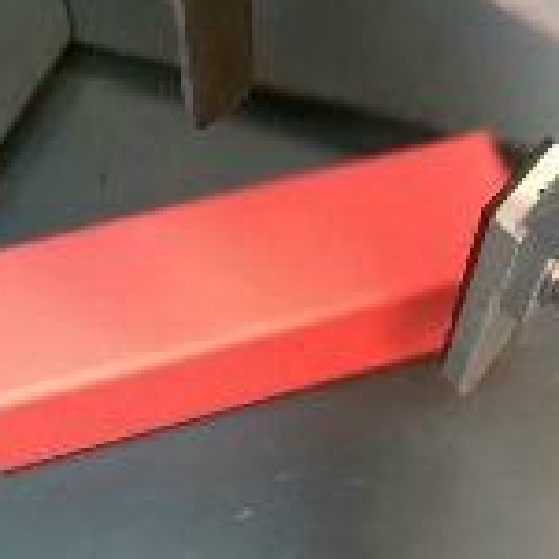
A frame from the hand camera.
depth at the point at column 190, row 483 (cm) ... 15.3
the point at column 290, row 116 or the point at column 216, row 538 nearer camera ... point at column 216, row 538
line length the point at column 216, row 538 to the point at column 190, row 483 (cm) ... 1.4
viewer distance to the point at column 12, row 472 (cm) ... 15.7
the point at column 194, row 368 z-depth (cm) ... 14.6
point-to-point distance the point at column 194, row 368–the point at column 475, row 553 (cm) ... 7.8
